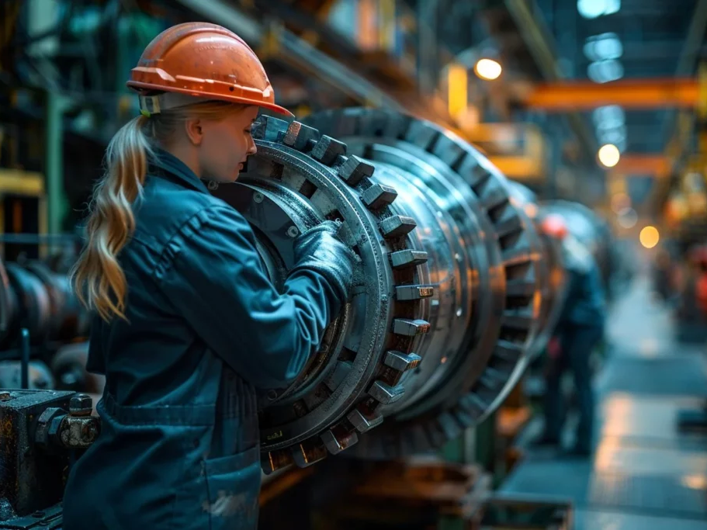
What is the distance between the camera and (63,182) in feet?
23.2

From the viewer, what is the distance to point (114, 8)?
5867 mm

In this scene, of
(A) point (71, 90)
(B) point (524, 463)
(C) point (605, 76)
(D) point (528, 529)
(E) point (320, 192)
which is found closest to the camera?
(E) point (320, 192)

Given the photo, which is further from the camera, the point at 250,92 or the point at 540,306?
the point at 540,306

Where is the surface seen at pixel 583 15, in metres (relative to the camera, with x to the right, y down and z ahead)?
(3.75, -4.07, 14.11)

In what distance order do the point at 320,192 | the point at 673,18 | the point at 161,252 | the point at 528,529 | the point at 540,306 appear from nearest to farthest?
the point at 161,252
the point at 320,192
the point at 540,306
the point at 528,529
the point at 673,18

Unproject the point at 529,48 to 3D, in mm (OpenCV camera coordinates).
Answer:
(2313, -2842, 11377)

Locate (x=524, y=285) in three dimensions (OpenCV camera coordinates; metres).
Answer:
(0.58, 0.07, 2.95)

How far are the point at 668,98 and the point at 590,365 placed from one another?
753 cm

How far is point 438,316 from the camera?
7.16 feet

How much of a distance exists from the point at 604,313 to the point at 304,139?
14.3 feet

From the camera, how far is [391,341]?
1.96 metres

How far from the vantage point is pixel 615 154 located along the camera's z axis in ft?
42.1

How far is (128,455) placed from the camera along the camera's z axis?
1.59 metres

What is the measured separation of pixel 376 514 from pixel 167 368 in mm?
2079

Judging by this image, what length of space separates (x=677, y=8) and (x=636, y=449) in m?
11.4

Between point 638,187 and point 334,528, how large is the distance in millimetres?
36957

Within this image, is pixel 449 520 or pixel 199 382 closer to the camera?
pixel 199 382

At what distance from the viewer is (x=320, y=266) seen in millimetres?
1709

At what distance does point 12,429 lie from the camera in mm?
1890

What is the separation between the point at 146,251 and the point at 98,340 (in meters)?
0.29

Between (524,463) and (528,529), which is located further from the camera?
(524,463)

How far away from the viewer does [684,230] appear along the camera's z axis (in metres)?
13.2
